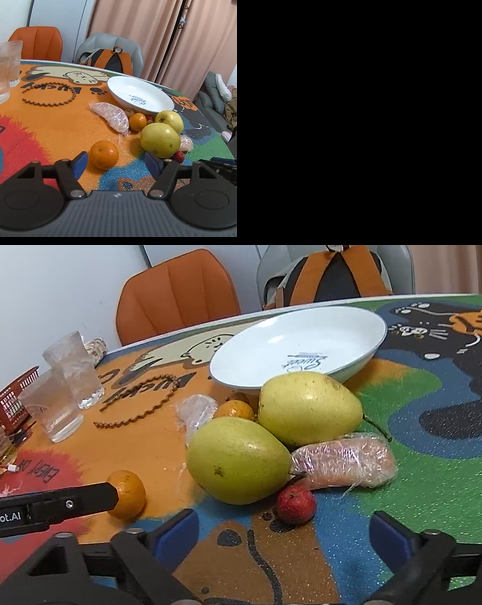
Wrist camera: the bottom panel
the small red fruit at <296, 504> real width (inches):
1
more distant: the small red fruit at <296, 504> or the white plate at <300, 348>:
white plate
